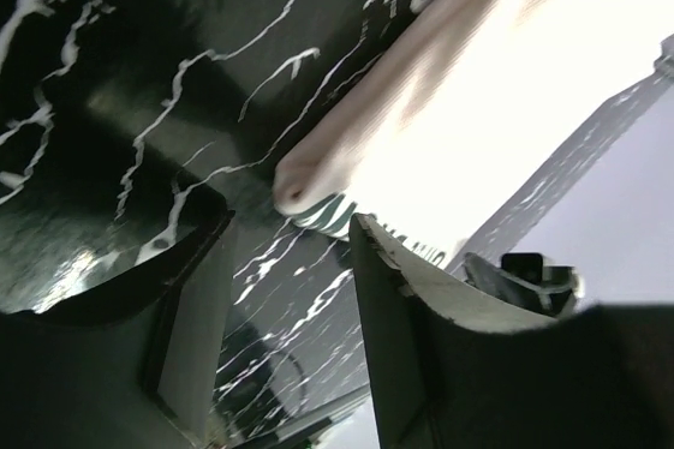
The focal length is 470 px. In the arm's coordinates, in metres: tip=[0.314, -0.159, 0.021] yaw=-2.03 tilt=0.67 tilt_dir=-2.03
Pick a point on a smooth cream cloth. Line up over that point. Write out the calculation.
Smooth cream cloth: at (559, 13)
Going straight down, the gripper lands at: (267, 202)
Offset right in the image: about 0.093 m
Offset up in the image: about 0.048 m
Image right, in the arm's axes = (cos(yaw), sin(yaw)) = (cos(-2.03), sin(-2.03)) = (-0.443, -0.896)
Image up, in the arm's axes = (-sin(yaw), cos(yaw)) = (0.896, -0.443)
Move = offset right * image right + offset up * image up = 0.093 * (-0.443, -0.896) + 0.048 * (0.896, -0.443) = (0.002, -0.105) m
Goal = tip + move = (0.314, -0.159) + (0.002, -0.105) = (0.316, -0.264) m
Length of the move = sqrt(0.002^2 + (-0.105)^2) = 0.105 m
Lined up already (within 0.02 m)? 0.105 >= 0.02, so no
